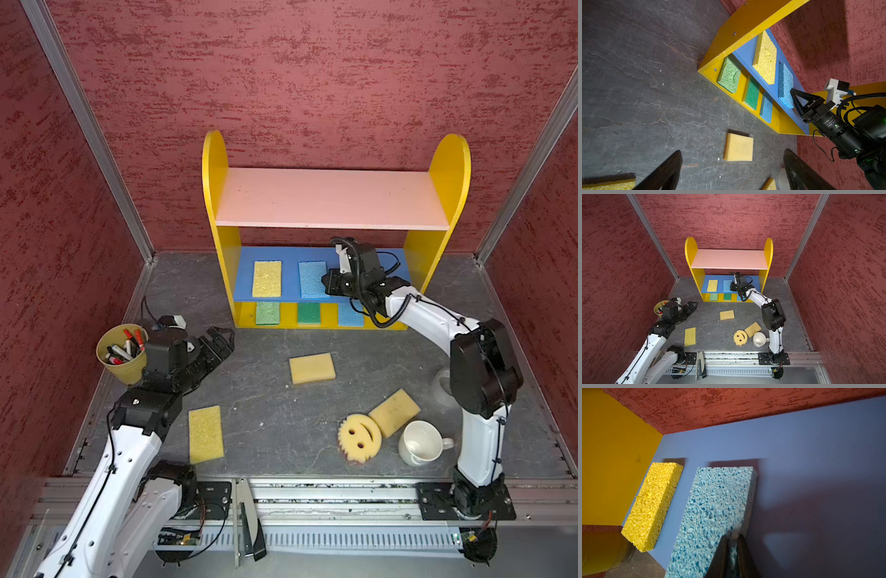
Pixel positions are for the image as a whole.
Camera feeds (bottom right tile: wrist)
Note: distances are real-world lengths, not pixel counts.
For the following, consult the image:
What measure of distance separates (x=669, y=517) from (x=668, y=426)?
0.482 m

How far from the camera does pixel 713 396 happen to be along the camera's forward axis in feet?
0.942

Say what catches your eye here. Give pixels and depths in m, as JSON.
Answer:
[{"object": "blue sponge", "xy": [717, 503], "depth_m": 0.106}]

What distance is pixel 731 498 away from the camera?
102mm

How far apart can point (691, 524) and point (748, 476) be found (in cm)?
7.2

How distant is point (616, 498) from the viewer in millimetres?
201

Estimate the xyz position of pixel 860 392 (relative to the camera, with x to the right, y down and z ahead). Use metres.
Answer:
(0.239, -0.161, 0.209)

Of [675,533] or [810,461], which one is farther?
[675,533]

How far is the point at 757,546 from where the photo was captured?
0.097 m

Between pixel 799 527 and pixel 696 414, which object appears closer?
pixel 799 527

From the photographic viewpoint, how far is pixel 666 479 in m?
0.162

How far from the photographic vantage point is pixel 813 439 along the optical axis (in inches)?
4.11

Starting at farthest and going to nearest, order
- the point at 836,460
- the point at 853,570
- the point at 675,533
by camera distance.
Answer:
the point at 675,533 → the point at 836,460 → the point at 853,570

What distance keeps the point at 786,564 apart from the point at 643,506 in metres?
0.203

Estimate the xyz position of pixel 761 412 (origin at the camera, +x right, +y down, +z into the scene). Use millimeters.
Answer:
(75, -183, 301)

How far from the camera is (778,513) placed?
0.323ft

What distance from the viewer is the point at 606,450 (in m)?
0.182
